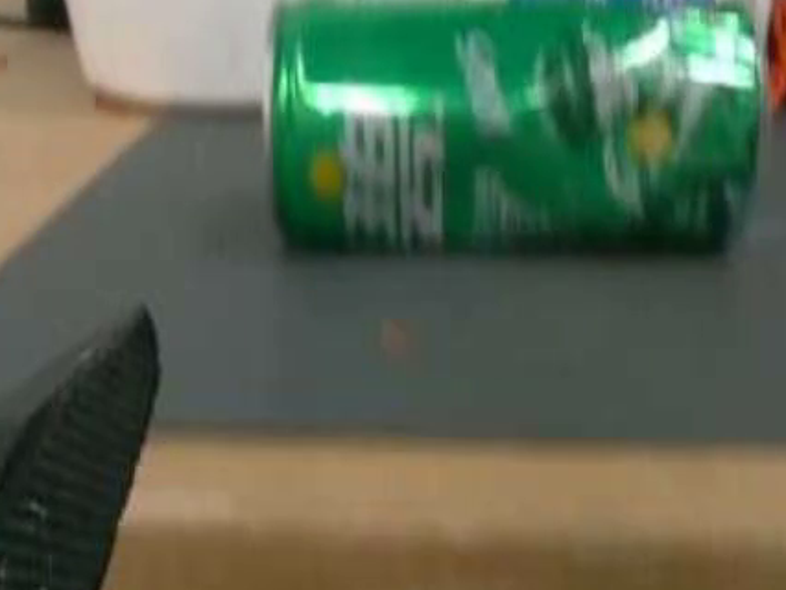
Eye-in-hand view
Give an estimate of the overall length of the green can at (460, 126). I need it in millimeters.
About 143 mm, I think.
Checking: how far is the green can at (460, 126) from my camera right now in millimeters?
258 mm or so.
